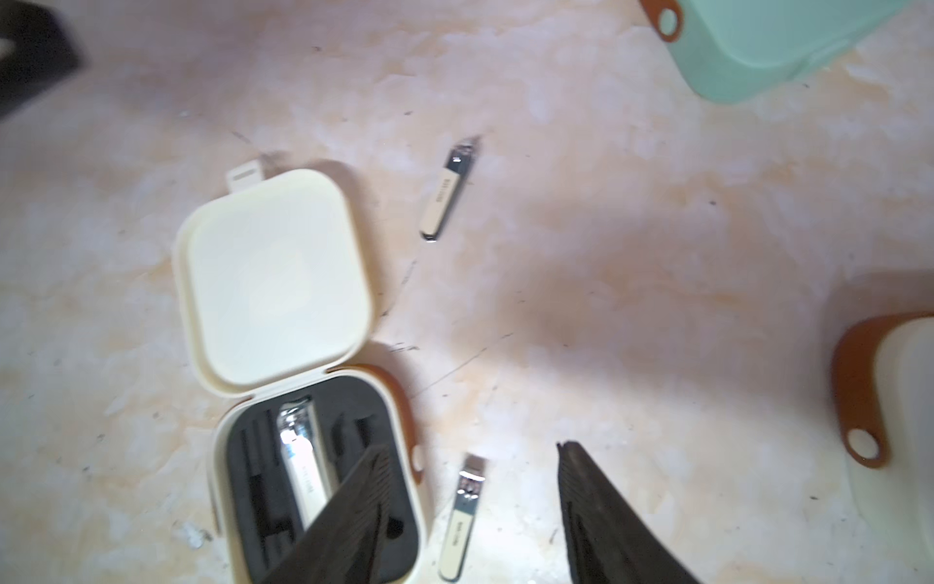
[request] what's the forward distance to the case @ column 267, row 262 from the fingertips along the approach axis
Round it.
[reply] roughly 12 centimetres
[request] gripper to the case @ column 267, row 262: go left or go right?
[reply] left
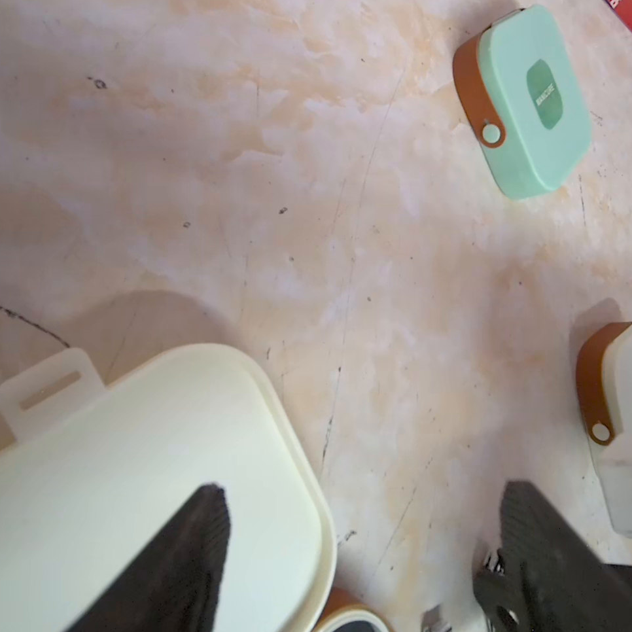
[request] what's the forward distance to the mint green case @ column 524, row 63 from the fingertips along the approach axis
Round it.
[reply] roughly 24 centimetres
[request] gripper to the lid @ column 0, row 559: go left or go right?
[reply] left
